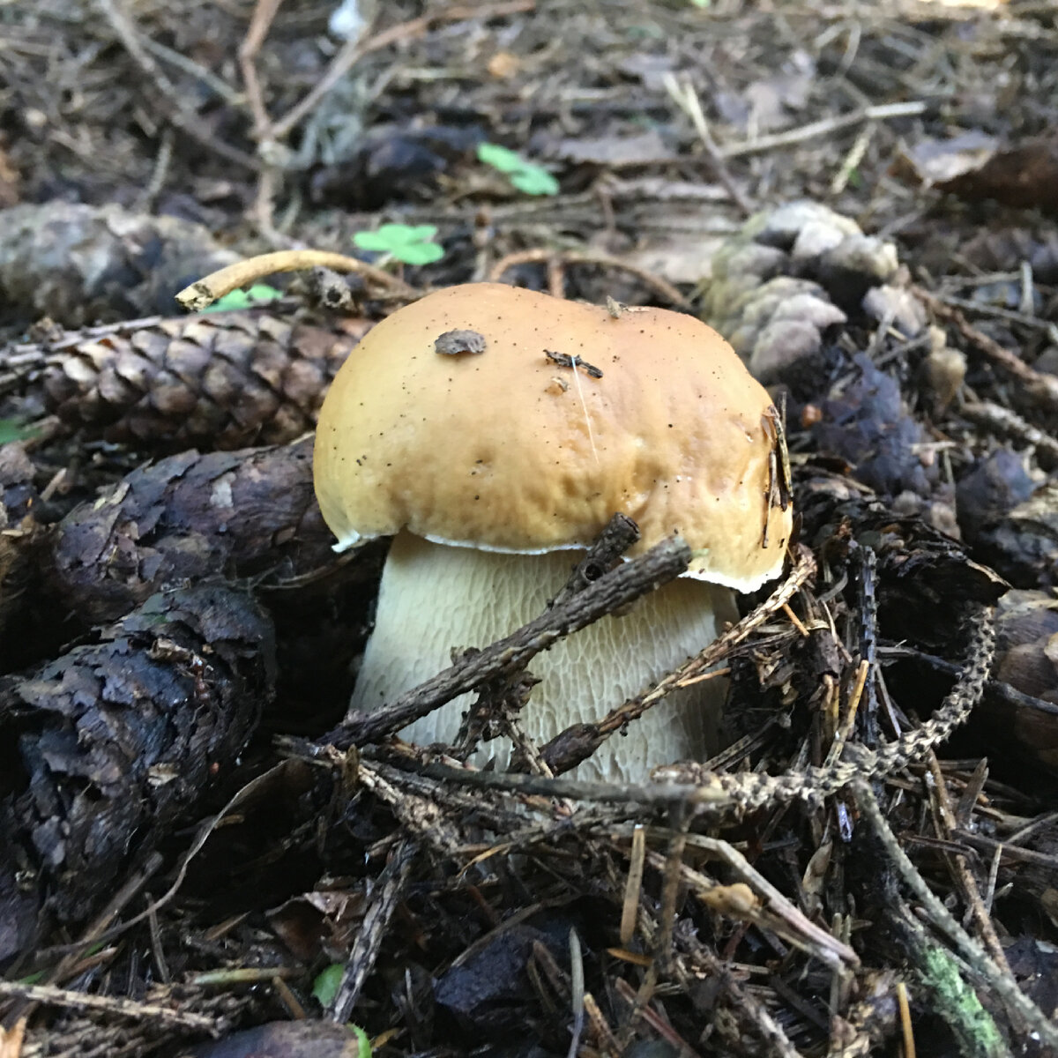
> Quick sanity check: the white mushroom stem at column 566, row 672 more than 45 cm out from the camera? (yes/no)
no
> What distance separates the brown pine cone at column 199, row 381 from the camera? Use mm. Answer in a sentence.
The camera sees the brown pine cone at column 199, row 381 at a depth of 248 mm.
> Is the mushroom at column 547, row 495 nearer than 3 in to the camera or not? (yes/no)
no
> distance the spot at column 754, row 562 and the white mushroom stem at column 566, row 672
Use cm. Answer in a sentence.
The distance of the spot at column 754, row 562 from the white mushroom stem at column 566, row 672 is about 4.1 cm.
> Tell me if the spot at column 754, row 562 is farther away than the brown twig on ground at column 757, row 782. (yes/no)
yes
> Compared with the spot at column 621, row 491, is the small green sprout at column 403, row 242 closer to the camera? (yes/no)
no
